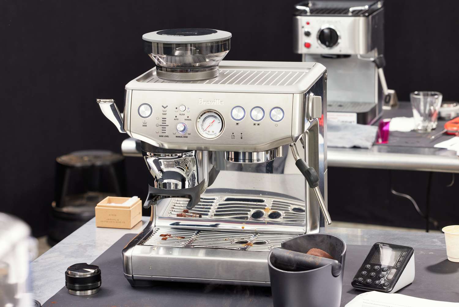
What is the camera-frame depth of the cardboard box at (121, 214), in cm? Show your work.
Opposite edges: (95, 212), (141, 212)
Real size across the view ≈ 11.8 cm
Size in the image = 141 - 95 = 46 px
Focal length ≈ 1040 px
Depth = focal length × real size / size in the image = 1040 × 11.8 / 46 = 266.8 cm
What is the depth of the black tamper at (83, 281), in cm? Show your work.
Opposite edges: (65, 279), (101, 279)
Real size across the view ≈ 7.1 cm
Size in the image = 101 - 65 = 36 px
Depth = focal length × real size / size in the image = 1040 × 7.1 / 36 = 205.1 cm
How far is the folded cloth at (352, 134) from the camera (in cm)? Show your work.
Opposite edges: (327, 133), (376, 138)
Real size across the view ≈ 18.6 cm
Size in the image = √((376 - 327)² + (138 - 133)²) = 49 px
Depth = focal length × real size / size in the image = 1040 × 18.6 / 49 = 394.8 cm
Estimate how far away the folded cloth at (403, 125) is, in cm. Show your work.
Opposite edges: (389, 125), (415, 125)
Real size across the view ≈ 10.7 cm
Size in the image = 415 - 389 = 26 px
Depth = focal length × real size / size in the image = 1040 × 10.7 / 26 = 428.0 cm
